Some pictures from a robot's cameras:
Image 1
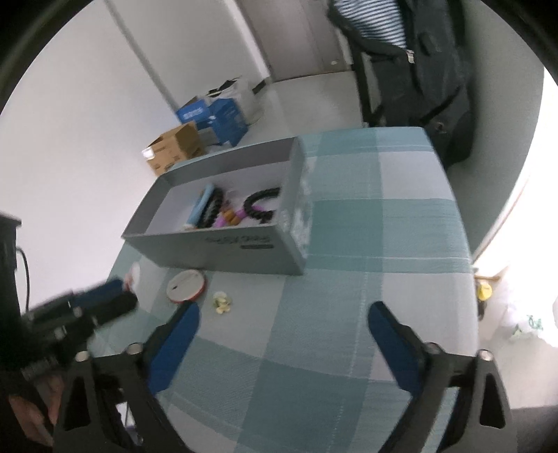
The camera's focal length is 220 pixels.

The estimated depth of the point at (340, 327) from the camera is 13.2cm.
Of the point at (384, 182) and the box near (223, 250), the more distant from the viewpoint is the point at (384, 182).
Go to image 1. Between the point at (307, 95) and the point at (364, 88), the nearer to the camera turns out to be the point at (364, 88).
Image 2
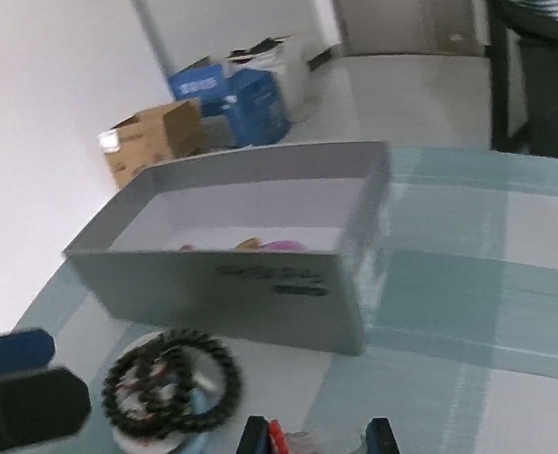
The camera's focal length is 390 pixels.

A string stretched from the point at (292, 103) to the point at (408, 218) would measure 136.5cm.
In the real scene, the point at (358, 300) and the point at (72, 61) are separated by 119.6cm, point to point.
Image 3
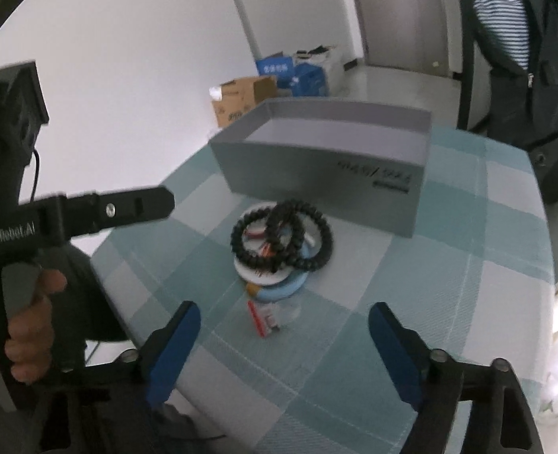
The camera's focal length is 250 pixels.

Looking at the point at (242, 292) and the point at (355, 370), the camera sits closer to the point at (355, 370).
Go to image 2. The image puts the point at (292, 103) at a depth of 151.7cm.
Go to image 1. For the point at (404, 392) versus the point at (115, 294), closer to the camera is the point at (404, 392).
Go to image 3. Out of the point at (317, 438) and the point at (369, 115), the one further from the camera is the point at (369, 115).
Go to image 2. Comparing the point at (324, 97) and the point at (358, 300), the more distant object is the point at (324, 97).
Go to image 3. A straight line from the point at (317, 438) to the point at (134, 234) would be 26.3cm long.
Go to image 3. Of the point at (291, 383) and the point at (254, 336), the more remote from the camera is the point at (254, 336).
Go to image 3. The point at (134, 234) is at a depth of 24.7cm.
